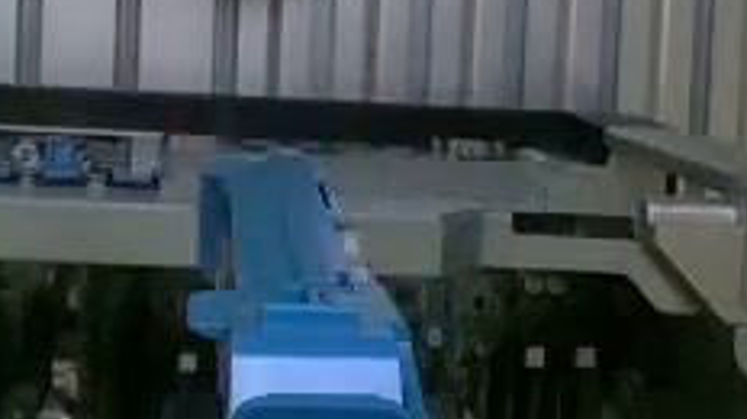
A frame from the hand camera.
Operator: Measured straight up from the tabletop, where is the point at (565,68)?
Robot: 0 mm
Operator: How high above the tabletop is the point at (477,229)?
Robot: 155 mm
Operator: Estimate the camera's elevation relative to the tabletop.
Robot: 508 mm
